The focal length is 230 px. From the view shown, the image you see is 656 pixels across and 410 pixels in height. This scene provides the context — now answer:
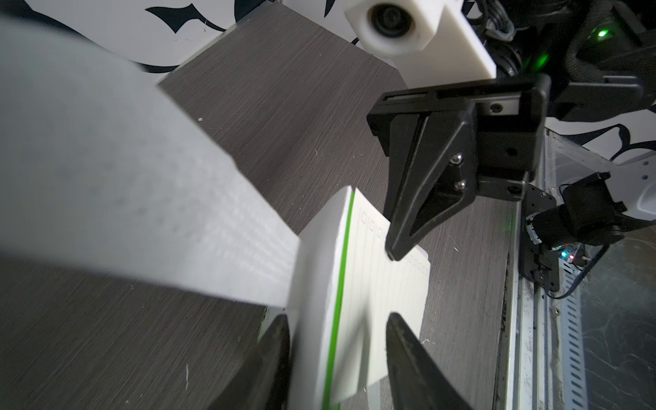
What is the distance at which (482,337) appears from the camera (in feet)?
1.15

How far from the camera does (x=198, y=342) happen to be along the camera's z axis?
0.28m

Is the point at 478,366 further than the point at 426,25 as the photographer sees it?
Yes

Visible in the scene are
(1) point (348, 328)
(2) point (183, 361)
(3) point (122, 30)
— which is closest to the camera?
(1) point (348, 328)

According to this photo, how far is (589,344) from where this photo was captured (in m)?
0.38

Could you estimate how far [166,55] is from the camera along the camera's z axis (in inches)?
17.50

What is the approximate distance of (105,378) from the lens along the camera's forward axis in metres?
0.25

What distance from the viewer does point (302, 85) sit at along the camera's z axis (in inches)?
19.52

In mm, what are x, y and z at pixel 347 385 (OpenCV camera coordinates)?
(5, 68, 88)

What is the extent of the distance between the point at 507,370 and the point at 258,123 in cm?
55.2

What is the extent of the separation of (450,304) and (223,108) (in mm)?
507

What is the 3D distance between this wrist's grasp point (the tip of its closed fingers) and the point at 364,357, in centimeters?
2.3

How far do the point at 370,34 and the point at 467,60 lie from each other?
0.192 ft

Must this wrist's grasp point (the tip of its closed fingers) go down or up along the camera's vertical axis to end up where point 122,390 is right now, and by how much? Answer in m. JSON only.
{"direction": "down", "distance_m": 0.146}

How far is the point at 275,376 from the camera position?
0.07m

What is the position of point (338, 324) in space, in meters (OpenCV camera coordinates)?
(0.002, 0.045, 0.086)

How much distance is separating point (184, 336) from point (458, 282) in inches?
15.80

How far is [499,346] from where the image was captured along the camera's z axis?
356 millimetres

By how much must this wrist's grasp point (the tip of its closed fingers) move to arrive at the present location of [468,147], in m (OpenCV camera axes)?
(0.078, -0.078, 0.038)

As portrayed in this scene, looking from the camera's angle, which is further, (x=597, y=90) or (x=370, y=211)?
(x=597, y=90)

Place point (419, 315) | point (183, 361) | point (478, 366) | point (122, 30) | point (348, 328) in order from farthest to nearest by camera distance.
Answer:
point (122, 30) > point (478, 366) > point (183, 361) > point (419, 315) > point (348, 328)

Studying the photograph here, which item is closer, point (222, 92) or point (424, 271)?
point (424, 271)

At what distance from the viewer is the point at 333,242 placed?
92mm

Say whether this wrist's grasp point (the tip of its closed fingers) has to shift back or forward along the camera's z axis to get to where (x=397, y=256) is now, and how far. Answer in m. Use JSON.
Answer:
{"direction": "forward", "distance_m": 0.033}

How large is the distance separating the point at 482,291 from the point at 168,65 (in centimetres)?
70.3

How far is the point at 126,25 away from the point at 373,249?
1.700 ft

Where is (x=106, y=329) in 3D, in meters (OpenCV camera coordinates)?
(-0.265, 0.144, 0.266)
